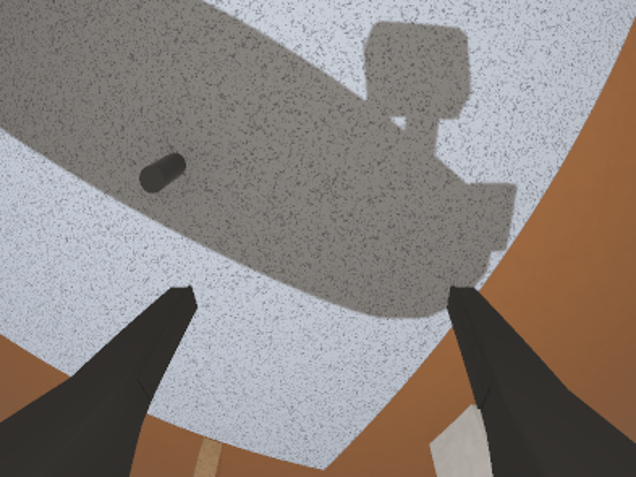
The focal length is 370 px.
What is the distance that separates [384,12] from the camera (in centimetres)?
16.3

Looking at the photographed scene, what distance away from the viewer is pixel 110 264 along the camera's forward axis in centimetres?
23.0

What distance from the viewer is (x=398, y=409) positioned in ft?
5.262

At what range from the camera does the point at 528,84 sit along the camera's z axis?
0.173m

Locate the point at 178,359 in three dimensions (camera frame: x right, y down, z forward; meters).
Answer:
(-0.111, 0.095, 0.265)

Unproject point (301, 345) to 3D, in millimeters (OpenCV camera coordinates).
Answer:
(-12, 76, 253)

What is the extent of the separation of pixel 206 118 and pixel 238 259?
0.088m

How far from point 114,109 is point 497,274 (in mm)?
1371

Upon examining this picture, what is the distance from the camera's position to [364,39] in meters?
0.169

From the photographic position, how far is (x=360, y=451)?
176.8 centimetres

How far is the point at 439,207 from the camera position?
207 mm

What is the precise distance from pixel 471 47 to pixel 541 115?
0.059m

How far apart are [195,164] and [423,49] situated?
5.55 inches

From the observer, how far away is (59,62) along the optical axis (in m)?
0.171
